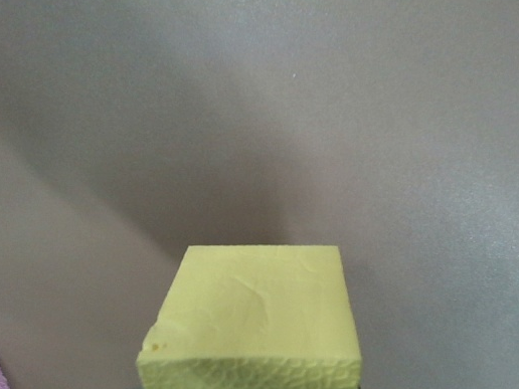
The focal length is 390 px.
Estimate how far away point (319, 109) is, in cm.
19.7
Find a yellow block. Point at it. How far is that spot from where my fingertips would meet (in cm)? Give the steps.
Where the fingertips would meet: at (262, 381), depth ≈ 16.4 cm
Yellow block: at (248, 361), depth ≈ 10.1 cm
Forward = object depth - fingertip depth = 10.1 - 16.4 = -6.3 cm
Right of the fingertips ≈ 0.0 cm
Down from the fingertips ≈ -2.9 cm
Straight-line distance = √(forward² + right² + down²) = √((-6.3)² + 0.0² + (-2.9)²) = 6.9 cm
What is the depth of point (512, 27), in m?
0.177
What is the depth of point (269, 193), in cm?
21.4
